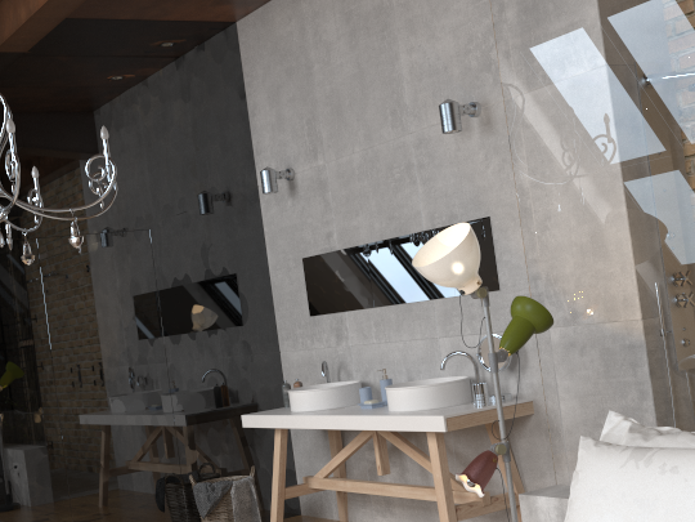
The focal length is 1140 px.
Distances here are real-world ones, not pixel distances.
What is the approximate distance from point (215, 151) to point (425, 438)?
2464mm

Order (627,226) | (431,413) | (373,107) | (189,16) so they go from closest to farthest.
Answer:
(627,226) < (431,413) < (373,107) < (189,16)

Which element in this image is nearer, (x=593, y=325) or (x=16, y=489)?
(x=593, y=325)

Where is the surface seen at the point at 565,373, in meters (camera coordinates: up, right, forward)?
(-0.45, 0.87, 4.58)

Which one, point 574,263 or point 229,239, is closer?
point 574,263

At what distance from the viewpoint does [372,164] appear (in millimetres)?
6623

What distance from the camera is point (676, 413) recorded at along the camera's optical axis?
413 centimetres

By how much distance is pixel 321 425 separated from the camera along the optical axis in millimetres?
6253

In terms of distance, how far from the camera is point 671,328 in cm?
412

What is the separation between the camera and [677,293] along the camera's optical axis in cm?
409

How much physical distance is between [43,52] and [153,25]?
2.61 feet

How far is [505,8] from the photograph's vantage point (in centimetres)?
469

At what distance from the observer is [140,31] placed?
24.2 ft

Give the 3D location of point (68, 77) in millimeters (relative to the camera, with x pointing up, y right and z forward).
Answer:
(1138, -1736, 7077)

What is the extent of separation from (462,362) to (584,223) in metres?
1.83

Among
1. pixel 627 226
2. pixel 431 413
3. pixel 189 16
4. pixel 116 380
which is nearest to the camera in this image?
pixel 627 226

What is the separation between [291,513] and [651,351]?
394 cm

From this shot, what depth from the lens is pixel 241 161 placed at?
7688 millimetres

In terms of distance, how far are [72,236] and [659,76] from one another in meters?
2.75

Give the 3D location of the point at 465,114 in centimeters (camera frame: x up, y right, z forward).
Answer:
(73, 59, 578)

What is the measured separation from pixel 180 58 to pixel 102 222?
4.11 ft

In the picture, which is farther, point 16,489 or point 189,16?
point 189,16

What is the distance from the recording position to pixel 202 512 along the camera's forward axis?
271 inches
